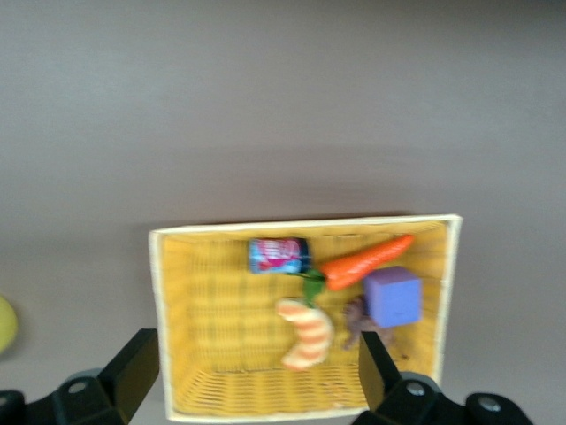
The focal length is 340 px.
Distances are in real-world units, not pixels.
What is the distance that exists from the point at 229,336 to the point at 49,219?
29.6 centimetres

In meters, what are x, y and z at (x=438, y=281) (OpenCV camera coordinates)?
(0.214, 0.094, 0.477)

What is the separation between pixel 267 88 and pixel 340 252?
0.821 ft

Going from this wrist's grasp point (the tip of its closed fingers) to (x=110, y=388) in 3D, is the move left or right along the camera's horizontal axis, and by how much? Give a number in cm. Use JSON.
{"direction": "left", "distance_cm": 4.7}

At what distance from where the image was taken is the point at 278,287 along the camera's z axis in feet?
1.65

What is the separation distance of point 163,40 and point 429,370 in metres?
0.58

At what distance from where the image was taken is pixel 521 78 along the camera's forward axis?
48.3cm

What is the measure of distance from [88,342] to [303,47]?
1.669ft

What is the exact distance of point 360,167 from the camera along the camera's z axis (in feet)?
1.58

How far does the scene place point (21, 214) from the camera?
1.457 ft

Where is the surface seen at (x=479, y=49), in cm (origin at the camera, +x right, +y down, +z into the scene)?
(26.8, -22.7, 46.7)

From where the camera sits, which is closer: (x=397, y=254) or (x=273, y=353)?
(x=397, y=254)

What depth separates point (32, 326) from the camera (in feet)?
1.57

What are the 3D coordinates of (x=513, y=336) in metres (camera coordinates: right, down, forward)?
(0.389, 0.210, 0.578)

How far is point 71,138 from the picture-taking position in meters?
0.43

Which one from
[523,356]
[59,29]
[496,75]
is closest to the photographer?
[59,29]

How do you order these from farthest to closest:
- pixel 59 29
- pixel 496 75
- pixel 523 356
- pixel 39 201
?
pixel 523 356 > pixel 496 75 > pixel 39 201 > pixel 59 29

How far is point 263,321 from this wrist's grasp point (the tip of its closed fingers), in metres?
0.36

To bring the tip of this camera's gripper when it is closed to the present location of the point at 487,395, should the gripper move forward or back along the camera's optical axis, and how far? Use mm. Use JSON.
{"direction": "back", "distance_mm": 65}

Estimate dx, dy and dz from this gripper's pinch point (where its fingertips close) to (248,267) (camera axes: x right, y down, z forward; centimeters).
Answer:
(-4.1, 1.7, 32.6)

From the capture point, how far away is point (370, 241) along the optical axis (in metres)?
0.50

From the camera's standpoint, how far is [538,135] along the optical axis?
50.4 centimetres

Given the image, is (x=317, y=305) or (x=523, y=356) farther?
(x=523, y=356)

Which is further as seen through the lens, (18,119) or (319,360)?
(319,360)

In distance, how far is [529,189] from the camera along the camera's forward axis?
522 millimetres

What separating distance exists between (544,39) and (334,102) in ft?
1.02

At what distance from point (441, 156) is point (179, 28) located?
0.39 metres
